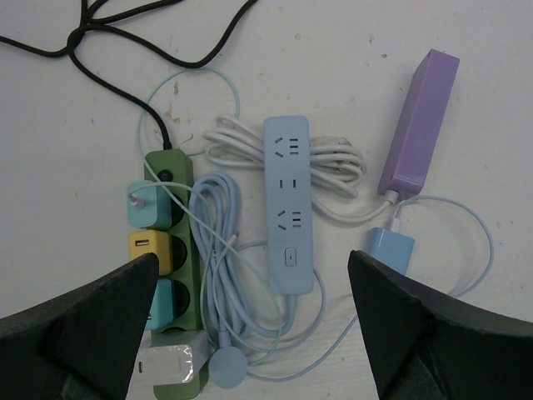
- Which one's closer to my fingers, the yellow plug at (x=148, y=241) or the purple power strip at (x=405, y=168)?
- the yellow plug
- Tell me the distance between the camera and the teal plug at (x=148, y=203). Round it. Write numbers in words.
- twenty-nine centimetres
- Measure how far the blue power strip at (x=286, y=133) is from the gripper's fingertips. Round it. Write numbers in words.
- eighteen centimetres
- Gripper needs to go left or right to reach the light-blue block at (x=161, y=314)?
- left
- Does the end effector have to travel left to line up with the teal plug at (x=148, y=203)? Return a boolean.
- true
- What's the forward offset of the light-blue block at (x=161, y=314) from the fingertips along the tool axis? Round it. Write numbers in words.
- three centimetres
